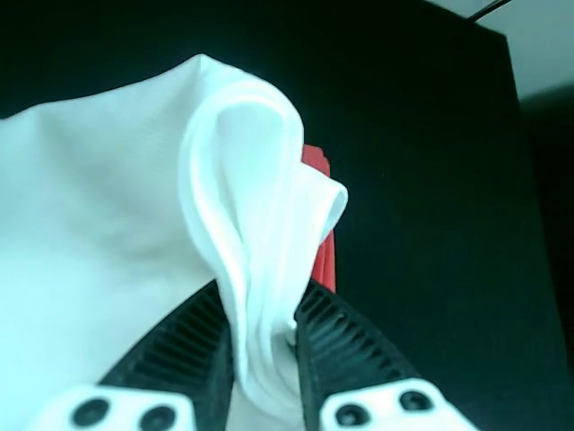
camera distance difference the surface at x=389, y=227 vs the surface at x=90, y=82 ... 6.6 centimetres
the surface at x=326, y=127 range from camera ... 26.2 centimetres
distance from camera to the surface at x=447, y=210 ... 29.7 centimetres
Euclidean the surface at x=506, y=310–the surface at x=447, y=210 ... 8.5 centimetres
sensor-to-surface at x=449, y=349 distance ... 26.7 centimetres
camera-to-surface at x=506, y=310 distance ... 30.1 centimetres
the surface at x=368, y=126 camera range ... 28.0 centimetres
